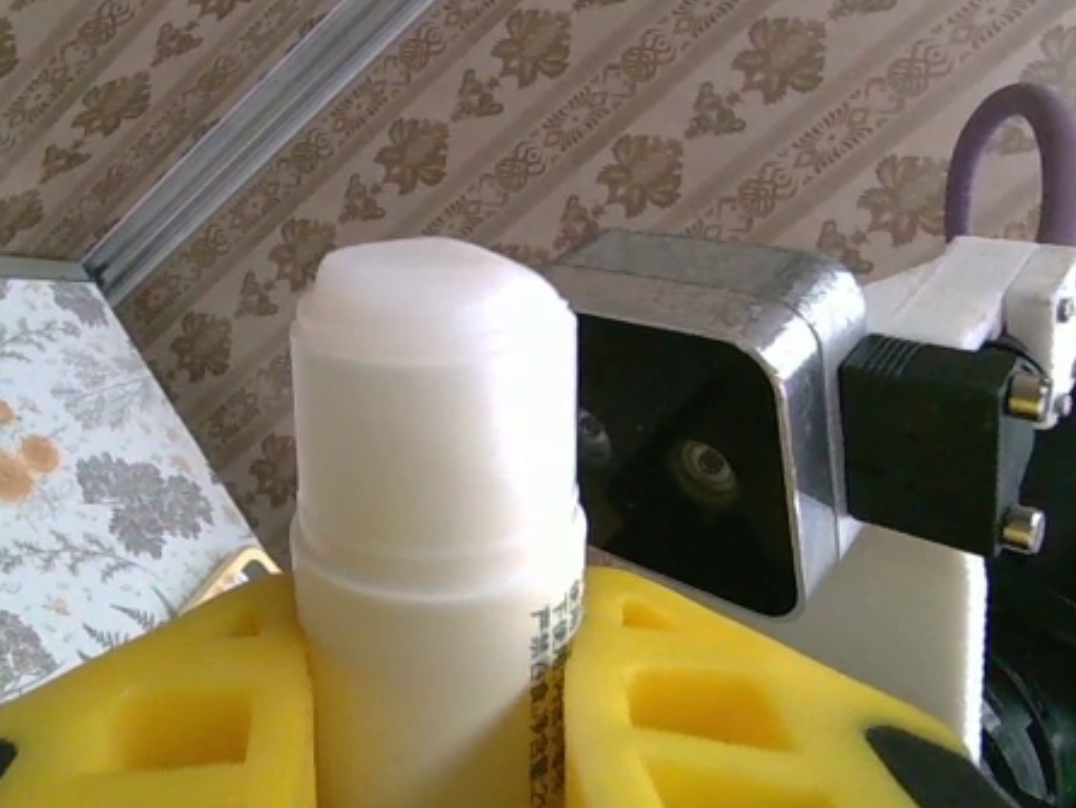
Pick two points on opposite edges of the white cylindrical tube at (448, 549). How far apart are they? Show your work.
Real size: about 2.4 cm
Edges: (293, 549), (582, 549)
Size in pixels = 582 - 293 = 289 px
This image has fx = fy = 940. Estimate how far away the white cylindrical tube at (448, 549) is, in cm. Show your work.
Distance = focal length * real size / size in pixels = 940 * 2.4 / 289 = 7.8 cm
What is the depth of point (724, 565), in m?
0.120
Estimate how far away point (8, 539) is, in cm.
57.7
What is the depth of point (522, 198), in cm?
78.2
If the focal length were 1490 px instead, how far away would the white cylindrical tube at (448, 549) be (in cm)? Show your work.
Distance = focal length * real size / size in pixels = 1490 * 2.4 / 289 = 12.4 cm
